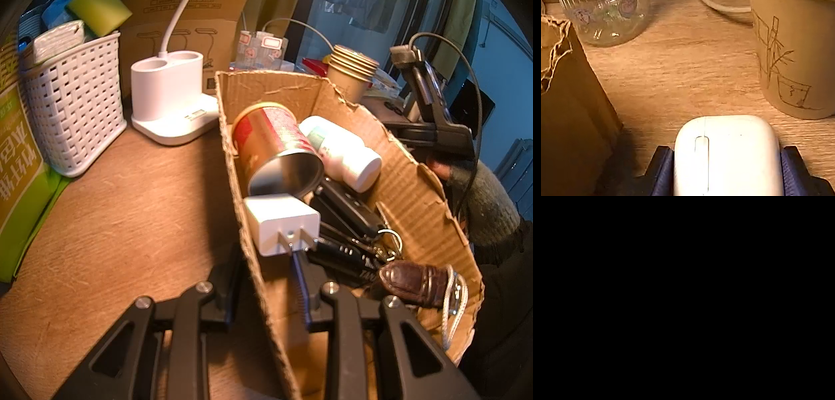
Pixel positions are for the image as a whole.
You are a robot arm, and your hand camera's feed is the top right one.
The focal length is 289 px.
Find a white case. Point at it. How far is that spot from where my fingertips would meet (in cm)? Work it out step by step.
Where the fingertips would meet: pixel (727, 156), depth ≈ 12.9 cm
White case: pixel (729, 174), depth ≈ 10.3 cm
Ahead = object depth − fingertip depth = 10.3 − 12.9 = -2.6 cm
Right of the fingertips ≈ 0.0 cm
Down from the fingertips ≈ 0.0 cm
Total distance = √(ahead² + right² + down²) = √((-2.6)² + 0.0² + 0.0²) = 2.6 cm
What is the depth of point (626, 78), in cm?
16.4
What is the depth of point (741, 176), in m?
0.102
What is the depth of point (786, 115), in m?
0.145
